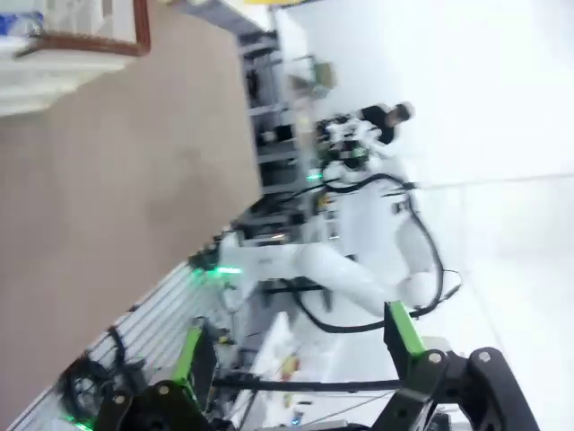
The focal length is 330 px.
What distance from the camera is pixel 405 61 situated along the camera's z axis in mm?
3542

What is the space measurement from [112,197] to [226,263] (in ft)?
2.007

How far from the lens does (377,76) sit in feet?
12.163

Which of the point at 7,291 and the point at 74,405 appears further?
the point at 74,405

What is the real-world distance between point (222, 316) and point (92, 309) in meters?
0.672

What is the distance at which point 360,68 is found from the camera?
12.231ft

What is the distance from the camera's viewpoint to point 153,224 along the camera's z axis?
0.674 metres

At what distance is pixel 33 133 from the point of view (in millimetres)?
350

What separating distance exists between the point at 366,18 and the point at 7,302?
439.5 centimetres

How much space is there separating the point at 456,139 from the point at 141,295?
419.0 centimetres

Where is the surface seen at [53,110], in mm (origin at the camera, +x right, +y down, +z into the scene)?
(-345, -169, 387)

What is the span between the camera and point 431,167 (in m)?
3.908

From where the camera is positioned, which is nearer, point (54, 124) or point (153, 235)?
point (54, 124)

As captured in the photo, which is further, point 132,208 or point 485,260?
point 485,260

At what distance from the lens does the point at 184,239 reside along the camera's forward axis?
2.577ft

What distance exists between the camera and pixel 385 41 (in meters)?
3.522

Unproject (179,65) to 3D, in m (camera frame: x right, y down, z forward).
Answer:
(-0.283, -0.436, 0.806)

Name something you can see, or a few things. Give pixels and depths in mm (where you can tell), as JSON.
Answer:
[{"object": "matte brown tabletop", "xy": [117, 198], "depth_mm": 555}, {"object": "cream-white slotted plastic shopping basket", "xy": [63, 54]}]
